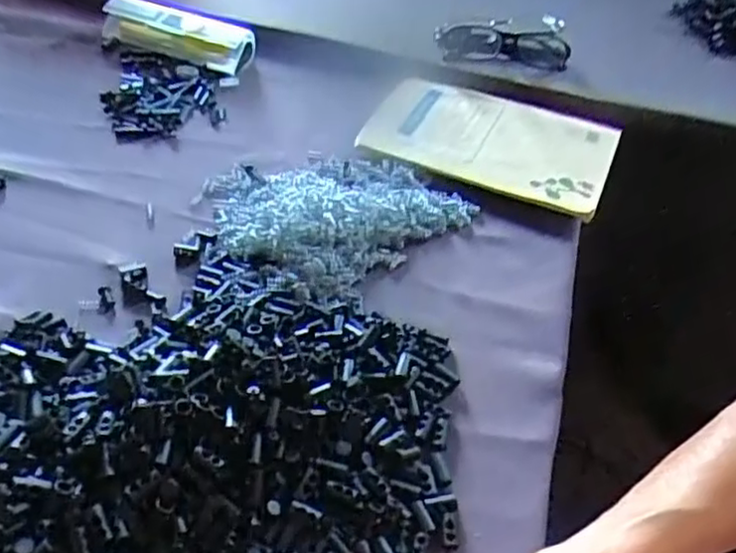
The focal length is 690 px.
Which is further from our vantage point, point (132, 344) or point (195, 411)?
point (132, 344)

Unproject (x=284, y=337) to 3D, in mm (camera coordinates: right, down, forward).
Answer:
(-53, 39, 438)

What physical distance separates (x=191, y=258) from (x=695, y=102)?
21.51 inches

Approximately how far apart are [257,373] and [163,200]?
0.213 meters

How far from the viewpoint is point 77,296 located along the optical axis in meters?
0.472

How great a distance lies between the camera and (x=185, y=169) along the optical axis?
584 mm

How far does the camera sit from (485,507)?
0.390 m

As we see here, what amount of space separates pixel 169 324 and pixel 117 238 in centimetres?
10.4

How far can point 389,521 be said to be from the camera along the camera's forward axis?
370 millimetres

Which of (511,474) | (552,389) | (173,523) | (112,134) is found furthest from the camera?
(112,134)

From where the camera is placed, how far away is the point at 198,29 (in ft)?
2.231

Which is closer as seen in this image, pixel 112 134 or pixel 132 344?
pixel 132 344

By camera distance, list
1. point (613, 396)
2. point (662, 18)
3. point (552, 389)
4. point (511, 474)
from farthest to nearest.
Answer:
point (613, 396) > point (662, 18) > point (552, 389) > point (511, 474)

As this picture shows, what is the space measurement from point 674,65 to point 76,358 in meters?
0.667

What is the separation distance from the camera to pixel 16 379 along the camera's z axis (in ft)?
1.327

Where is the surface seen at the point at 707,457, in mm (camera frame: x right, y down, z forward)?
(178, 94, 362)

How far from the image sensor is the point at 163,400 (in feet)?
1.224

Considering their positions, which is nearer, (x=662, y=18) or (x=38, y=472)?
(x=38, y=472)

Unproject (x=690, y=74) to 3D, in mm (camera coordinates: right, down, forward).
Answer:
(348, -218, 746)

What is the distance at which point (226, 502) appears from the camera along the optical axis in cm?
36.4

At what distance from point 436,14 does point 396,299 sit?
0.647 m

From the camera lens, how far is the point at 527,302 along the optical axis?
503 mm

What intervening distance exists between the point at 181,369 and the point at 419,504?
0.508 ft
